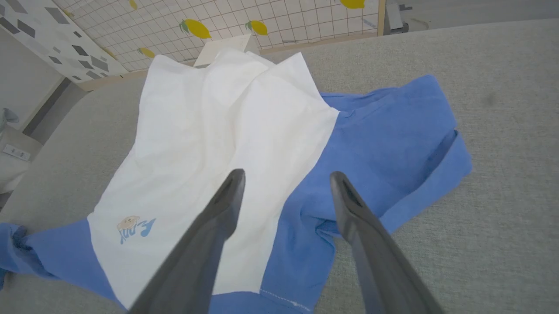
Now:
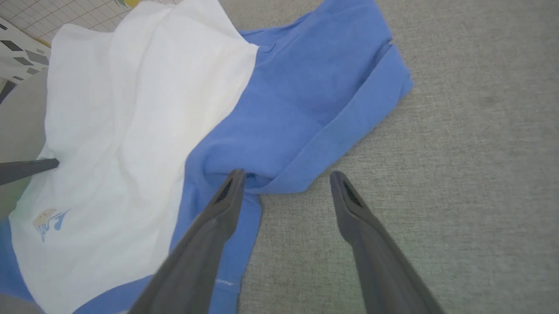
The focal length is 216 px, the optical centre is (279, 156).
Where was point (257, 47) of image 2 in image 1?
[337, 111]
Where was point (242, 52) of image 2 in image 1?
[324, 113]
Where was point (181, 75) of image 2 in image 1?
[271, 124]
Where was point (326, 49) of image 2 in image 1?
[401, 126]
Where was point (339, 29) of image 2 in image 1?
[413, 112]
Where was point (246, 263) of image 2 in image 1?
[320, 293]
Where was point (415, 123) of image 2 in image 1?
[471, 198]
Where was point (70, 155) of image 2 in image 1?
[157, 170]
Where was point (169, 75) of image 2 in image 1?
[261, 123]
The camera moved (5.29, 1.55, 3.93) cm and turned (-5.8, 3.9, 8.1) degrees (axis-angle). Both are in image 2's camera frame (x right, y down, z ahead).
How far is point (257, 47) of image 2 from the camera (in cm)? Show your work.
In image 1: (337, 111)
Lens distortion: small
With the camera's turn undone = (337, 111) rotated by (5.8, -3.9, -8.1) degrees = (314, 82)
Disparity in x = 314 − 257 = 57 px
Pixels from centre = 314 − 279 = 35 px
Depth = (focal length × move right − pixels from centre × move ahead) / disparity = (216 × 5.29 − 35 × 3.93) / 57 = (1142.64 − 137.55) / 57 = 1005.09 / 57 = 17.6 cm
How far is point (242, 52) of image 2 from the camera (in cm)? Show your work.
In image 1: (324, 113)
Lens distortion: small
With the camera's turn undone = (324, 113) rotated by (5.8, -3.9, -8.1) degrees = (302, 85)
Disparity in x = 302 − 242 = 60 px
Pixels from centre = 302 − 279 = 23 px
Depth = (focal length × move right − pixels from centre × move ahead) / disparity = (216 × 5.29 − 23 × 3.93) / 60 = (1142.64 − 90.39) / 60 = 1052.25 / 60 = 17.5 cm
